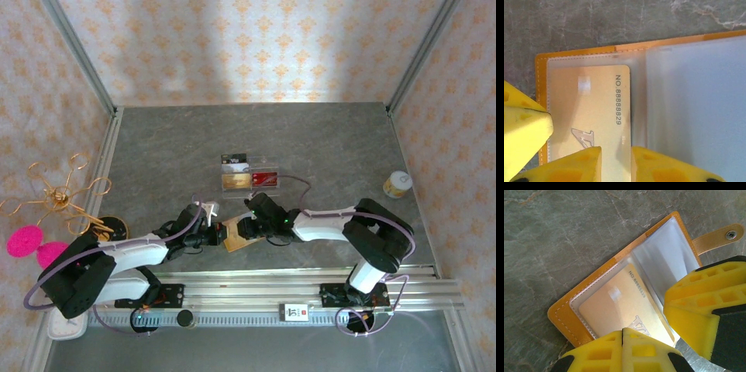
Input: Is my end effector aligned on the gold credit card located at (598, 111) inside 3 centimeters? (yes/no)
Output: yes
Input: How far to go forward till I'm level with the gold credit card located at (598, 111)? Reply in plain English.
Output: Only counting the approach direction, the gold credit card located at (598, 111) is forward of the fingertip plane by 2.4 centimeters.
